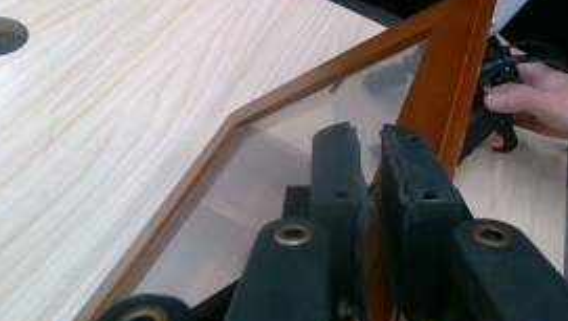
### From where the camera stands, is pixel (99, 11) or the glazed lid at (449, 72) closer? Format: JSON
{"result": "glazed lid at (449, 72)"}

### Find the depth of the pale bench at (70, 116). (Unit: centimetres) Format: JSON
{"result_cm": 36.8}

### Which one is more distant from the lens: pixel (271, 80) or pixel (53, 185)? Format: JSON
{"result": "pixel (271, 80)"}

